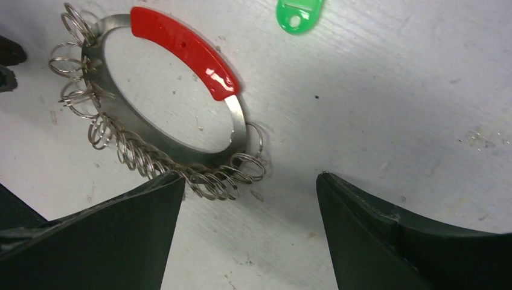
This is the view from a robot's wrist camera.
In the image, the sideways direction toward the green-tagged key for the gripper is right.
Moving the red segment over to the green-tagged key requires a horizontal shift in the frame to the right.
